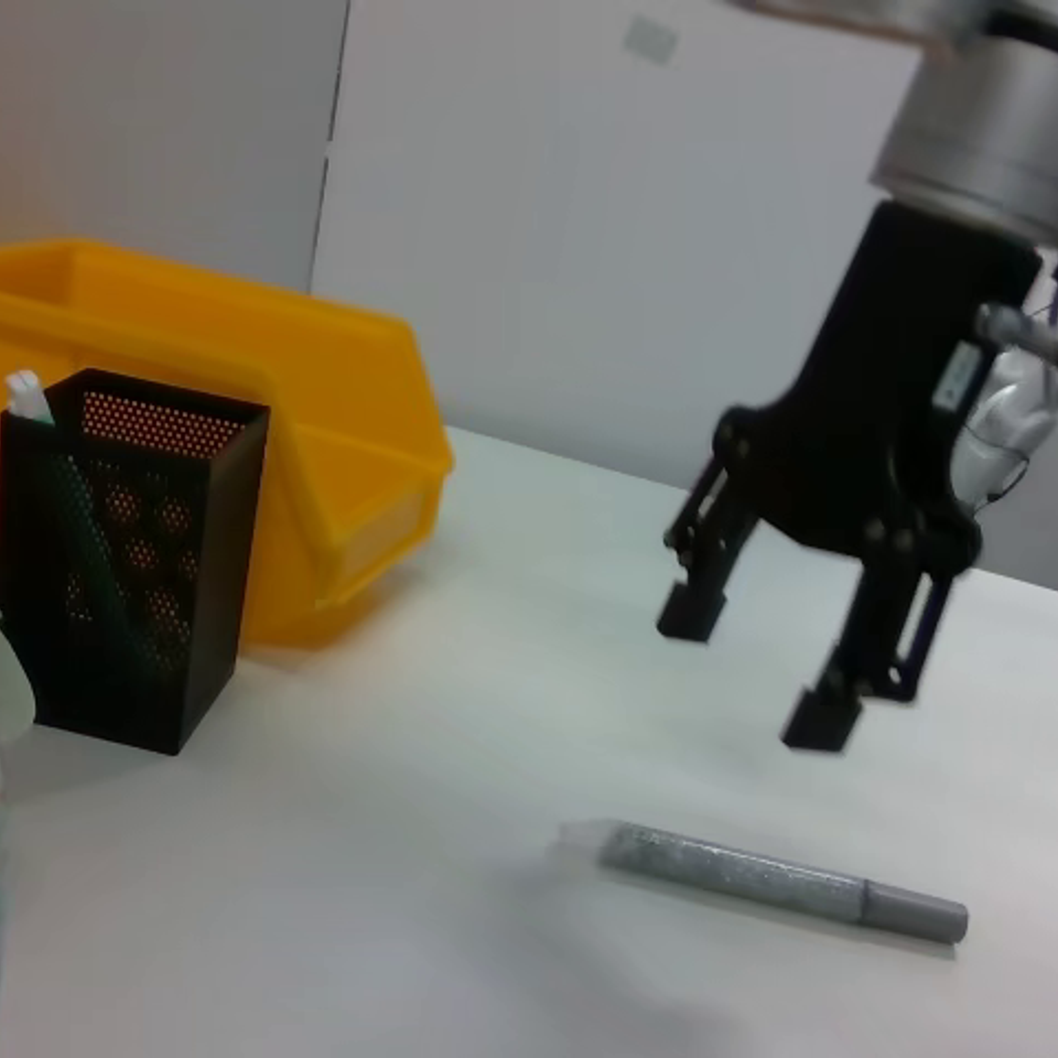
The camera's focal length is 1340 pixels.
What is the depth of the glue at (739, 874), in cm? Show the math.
Actual size: about 13.0 cm
Opposite edges: (563, 833), (966, 928)
Size in pixels = sqrt((966 - 563)^2 + (928 - 833)^2) = 414 px
Distance = focal length * actual size / size in pixels = 1340 * 13.0 / 414 = 42.1 cm
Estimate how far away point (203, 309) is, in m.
0.642
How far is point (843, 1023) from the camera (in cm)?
38.9
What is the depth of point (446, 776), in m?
0.480
